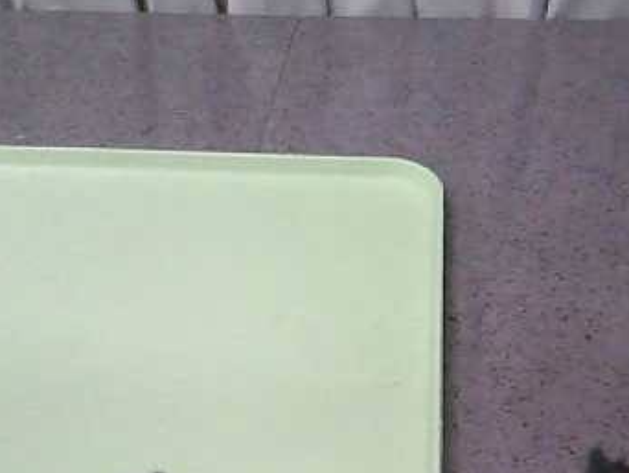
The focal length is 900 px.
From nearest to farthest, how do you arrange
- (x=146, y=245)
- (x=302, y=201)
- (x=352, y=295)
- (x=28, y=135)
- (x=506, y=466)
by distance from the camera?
(x=506, y=466) < (x=352, y=295) < (x=146, y=245) < (x=302, y=201) < (x=28, y=135)

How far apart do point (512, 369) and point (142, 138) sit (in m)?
0.294

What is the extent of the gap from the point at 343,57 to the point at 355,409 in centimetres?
34.8

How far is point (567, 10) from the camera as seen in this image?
2.338 feet

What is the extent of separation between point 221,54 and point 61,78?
0.115 m

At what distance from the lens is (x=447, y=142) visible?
57.0 centimetres

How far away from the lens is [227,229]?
1.626 feet

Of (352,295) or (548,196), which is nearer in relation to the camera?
(352,295)

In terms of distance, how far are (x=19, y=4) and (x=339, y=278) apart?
1.469ft

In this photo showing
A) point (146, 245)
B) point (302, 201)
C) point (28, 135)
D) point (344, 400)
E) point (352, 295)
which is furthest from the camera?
point (28, 135)

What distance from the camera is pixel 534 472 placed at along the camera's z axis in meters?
0.363

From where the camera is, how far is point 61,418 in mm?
392

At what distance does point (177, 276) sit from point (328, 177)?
0.120 m

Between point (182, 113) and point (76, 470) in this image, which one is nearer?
point (76, 470)

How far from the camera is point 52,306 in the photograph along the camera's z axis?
44.8 cm

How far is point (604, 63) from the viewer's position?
64.8cm

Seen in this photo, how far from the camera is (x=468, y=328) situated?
0.432m

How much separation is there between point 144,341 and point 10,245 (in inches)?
4.47

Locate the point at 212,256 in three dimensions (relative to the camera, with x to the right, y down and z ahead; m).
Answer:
(-0.053, 0.011, 0.476)

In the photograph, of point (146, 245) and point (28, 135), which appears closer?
point (146, 245)

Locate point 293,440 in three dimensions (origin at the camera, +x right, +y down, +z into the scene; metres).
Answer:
(-0.009, 0.086, 0.378)

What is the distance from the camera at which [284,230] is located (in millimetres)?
493

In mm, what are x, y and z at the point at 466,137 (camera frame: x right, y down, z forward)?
(96, -63, 576)
